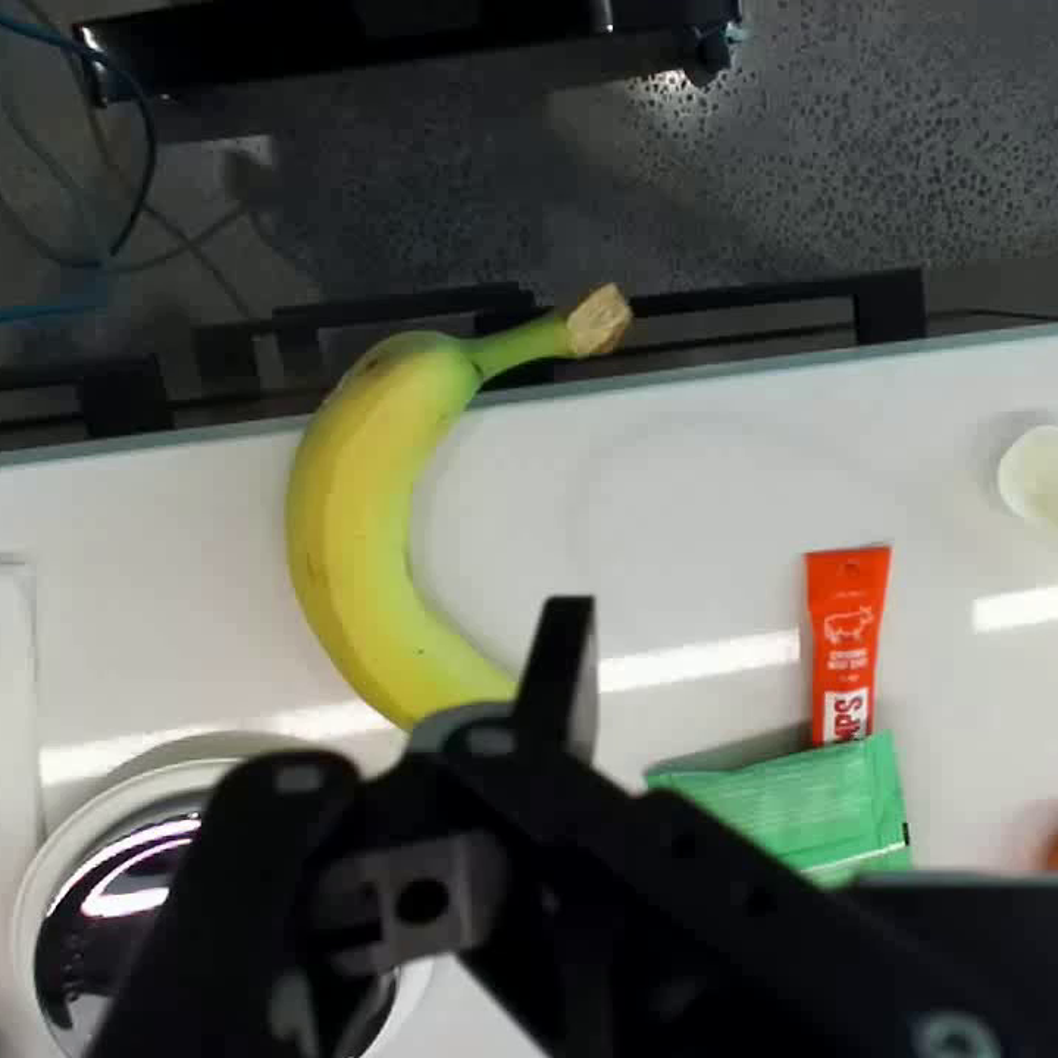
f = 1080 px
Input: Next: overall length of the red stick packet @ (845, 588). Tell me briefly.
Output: About 77 millimeters, I think.
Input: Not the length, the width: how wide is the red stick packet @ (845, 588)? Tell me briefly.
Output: Approximately 30 millimeters.
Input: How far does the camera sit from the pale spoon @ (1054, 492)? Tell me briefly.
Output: Approximately 434 millimeters.
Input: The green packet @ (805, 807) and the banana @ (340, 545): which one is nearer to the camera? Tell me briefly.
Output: I'd say the banana.
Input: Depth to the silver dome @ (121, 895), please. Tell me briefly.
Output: Approximately 386 millimeters.
